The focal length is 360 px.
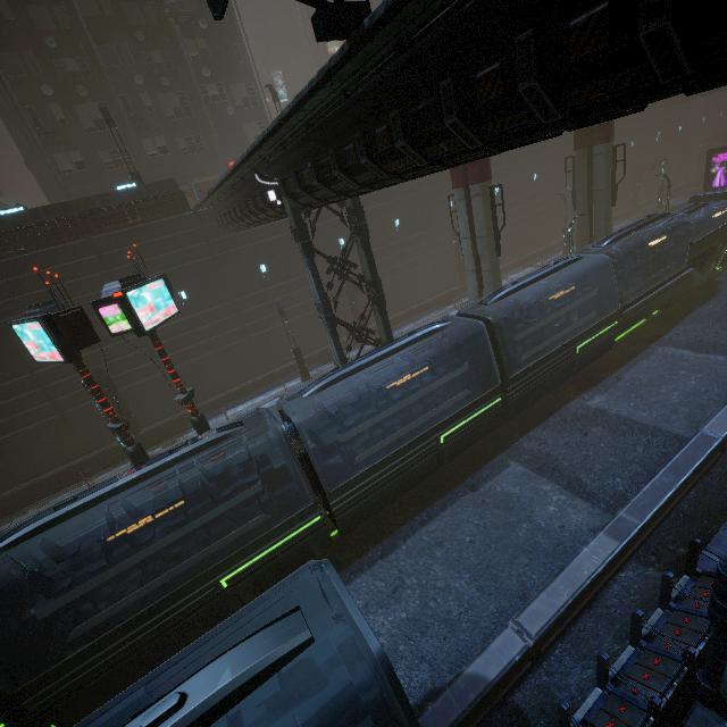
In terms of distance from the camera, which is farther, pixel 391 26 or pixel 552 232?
pixel 552 232

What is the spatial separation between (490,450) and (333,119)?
13510mm

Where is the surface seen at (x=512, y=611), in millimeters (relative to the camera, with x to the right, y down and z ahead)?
(4113, 6833, 10008)

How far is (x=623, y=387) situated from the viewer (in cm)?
1720

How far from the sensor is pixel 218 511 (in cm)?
1000

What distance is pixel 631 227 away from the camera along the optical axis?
60.7 feet

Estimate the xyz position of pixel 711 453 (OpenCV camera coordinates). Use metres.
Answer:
(11.58, 3.00, 12.09)

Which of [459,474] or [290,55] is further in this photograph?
[290,55]

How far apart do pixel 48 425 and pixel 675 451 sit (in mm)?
31577

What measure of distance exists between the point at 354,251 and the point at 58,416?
22.8 meters

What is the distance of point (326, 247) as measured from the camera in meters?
28.2

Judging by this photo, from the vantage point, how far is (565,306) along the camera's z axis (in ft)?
54.6

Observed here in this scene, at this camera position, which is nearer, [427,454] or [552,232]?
[427,454]

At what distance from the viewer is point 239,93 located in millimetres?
32438

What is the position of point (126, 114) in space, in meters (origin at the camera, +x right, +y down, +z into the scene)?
(-18.14, -19.10, 27.84)

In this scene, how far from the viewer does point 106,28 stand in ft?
85.7

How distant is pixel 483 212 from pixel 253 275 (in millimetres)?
15912

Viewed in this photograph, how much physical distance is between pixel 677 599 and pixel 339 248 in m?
26.6

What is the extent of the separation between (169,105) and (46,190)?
1232cm

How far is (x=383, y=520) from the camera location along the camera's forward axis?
13906 millimetres

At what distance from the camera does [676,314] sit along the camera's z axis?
22.0 m

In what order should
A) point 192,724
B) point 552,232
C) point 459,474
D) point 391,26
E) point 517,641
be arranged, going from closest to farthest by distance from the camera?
point 192,724
point 391,26
point 517,641
point 459,474
point 552,232

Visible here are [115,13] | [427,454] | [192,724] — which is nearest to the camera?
[192,724]
